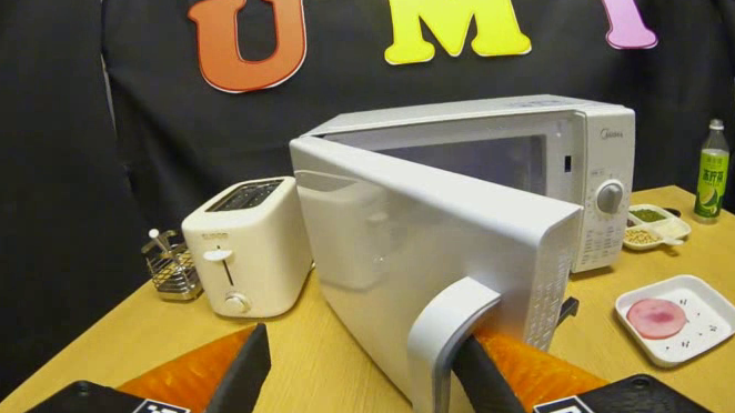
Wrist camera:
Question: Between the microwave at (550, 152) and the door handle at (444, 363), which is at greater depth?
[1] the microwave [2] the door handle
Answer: 1

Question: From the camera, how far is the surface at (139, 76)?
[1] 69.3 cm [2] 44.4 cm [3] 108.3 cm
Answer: 1

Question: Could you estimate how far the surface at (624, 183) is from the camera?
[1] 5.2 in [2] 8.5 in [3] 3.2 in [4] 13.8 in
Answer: 4

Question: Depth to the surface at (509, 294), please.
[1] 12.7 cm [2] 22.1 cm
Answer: 1

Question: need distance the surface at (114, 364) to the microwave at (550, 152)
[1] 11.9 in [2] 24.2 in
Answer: 2

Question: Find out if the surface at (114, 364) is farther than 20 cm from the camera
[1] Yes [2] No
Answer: 1

